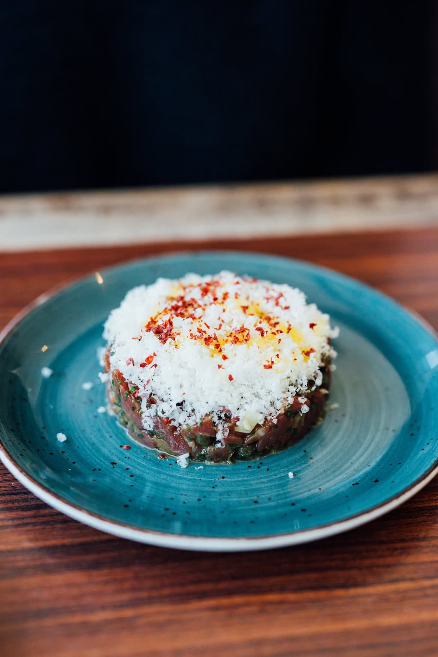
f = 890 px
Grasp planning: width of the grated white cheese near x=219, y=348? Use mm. about 105 millimetres
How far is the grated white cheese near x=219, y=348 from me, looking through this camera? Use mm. about 402 millimetres
